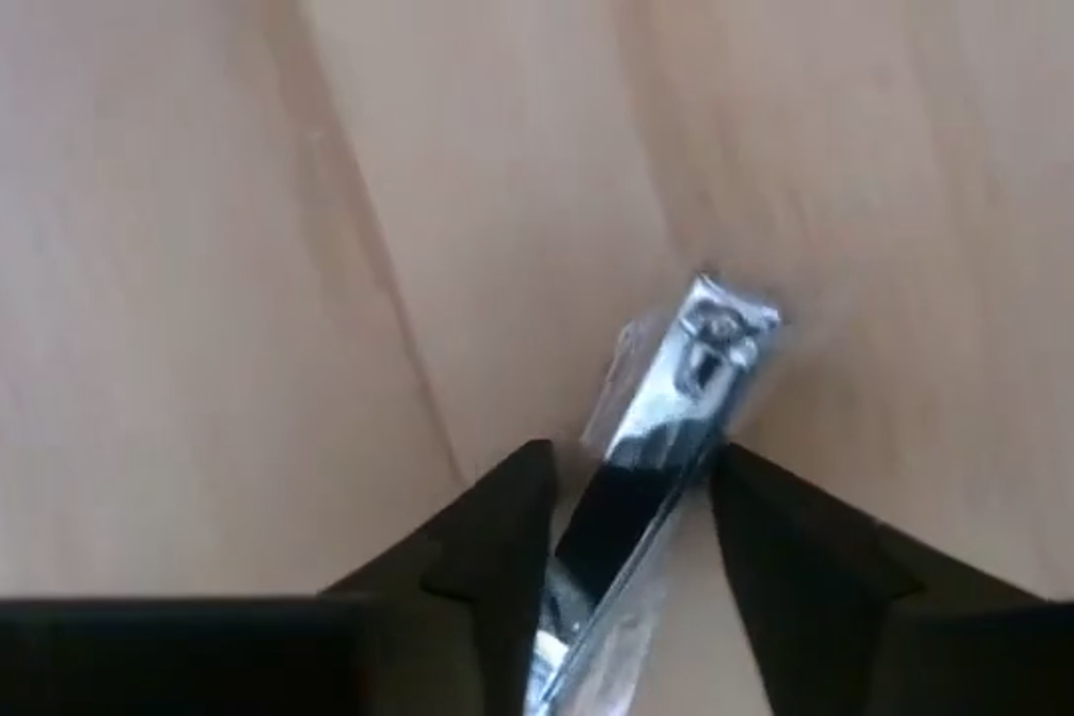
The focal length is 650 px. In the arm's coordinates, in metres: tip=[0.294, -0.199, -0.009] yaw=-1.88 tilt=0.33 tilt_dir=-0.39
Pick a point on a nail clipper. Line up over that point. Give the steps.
Nail clipper: at (661, 430)
Where the gripper would land: (635, 475)
Error right in the image ≈ 0.002 m
Error up in the image ≈ 0.009 m
Image right, in the arm's axes = (cos(yaw), sin(yaw)) = (cos(-1.88), sin(-1.88)) = (-0.304, -0.953)
Image up, in the arm's axes = (-sin(yaw), cos(yaw)) = (0.953, -0.304)
Move = error right · image right + error up · image up = 0.002 · (-0.304, -0.953) + 0.009 · (0.953, -0.304) = (0.008, -0.005) m
Goal = tip + move = (0.294, -0.199) + (0.008, -0.005) = (0.302, -0.204) m
Distance to move = √(0.008² + (-0.005)²) = 0.009 m
Already lined up (within 0.02 m)? 0.009 < 0.02, so yes
